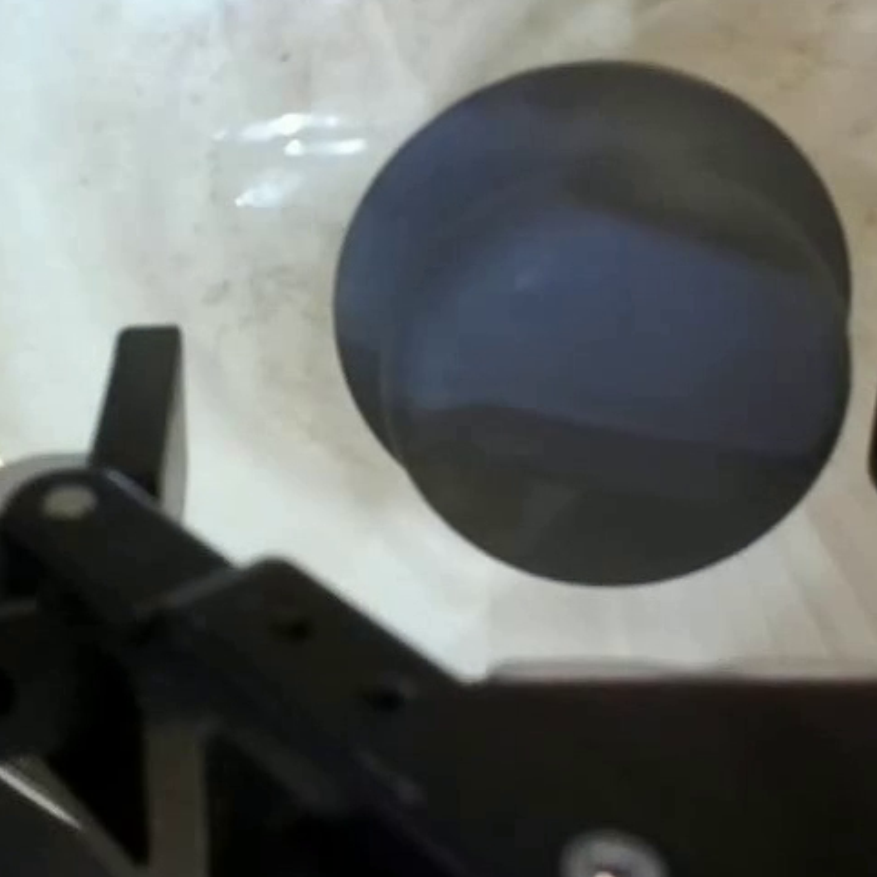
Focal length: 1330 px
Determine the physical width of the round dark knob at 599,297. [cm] 6.0 cm.
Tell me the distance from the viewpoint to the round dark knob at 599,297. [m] 0.147 m.
